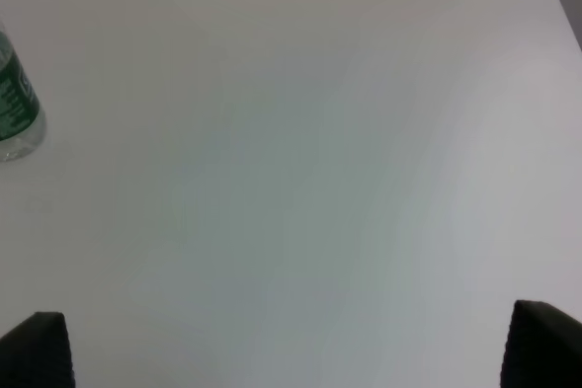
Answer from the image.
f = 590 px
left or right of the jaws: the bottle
left

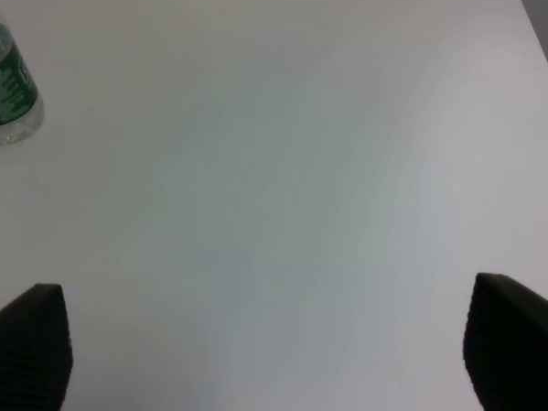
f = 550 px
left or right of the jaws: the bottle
left

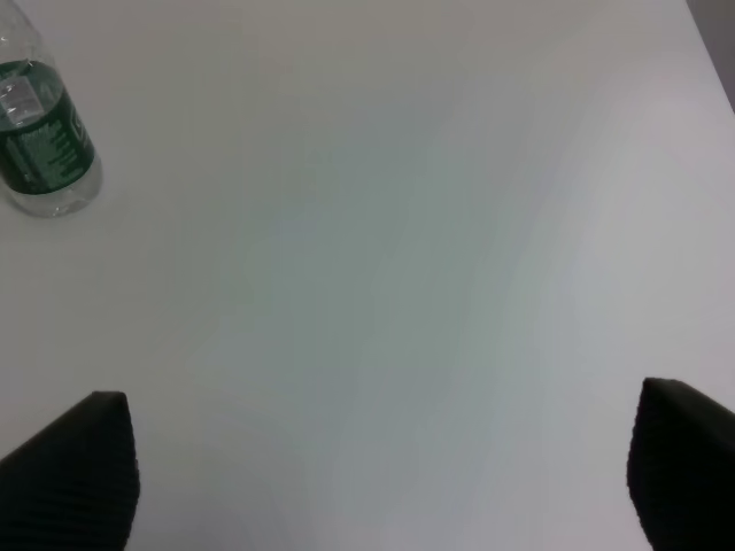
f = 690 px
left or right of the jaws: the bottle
left

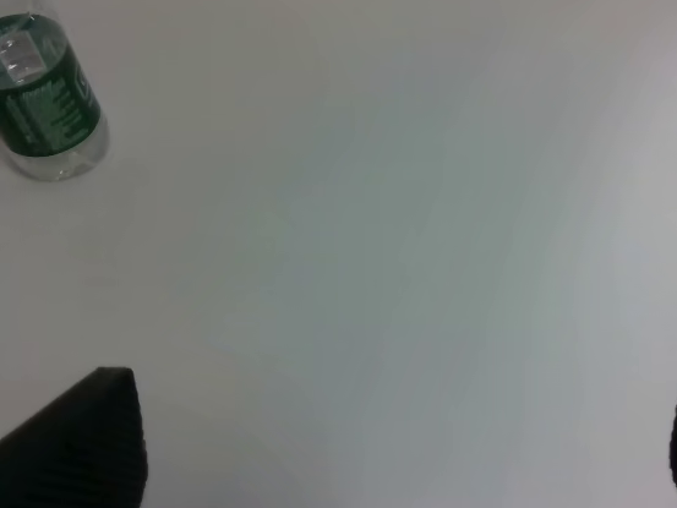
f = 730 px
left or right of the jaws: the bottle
left

